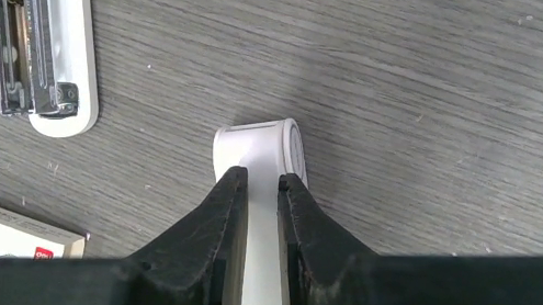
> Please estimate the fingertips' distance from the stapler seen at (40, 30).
Around 102mm, I'd say.
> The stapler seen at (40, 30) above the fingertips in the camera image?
Yes.
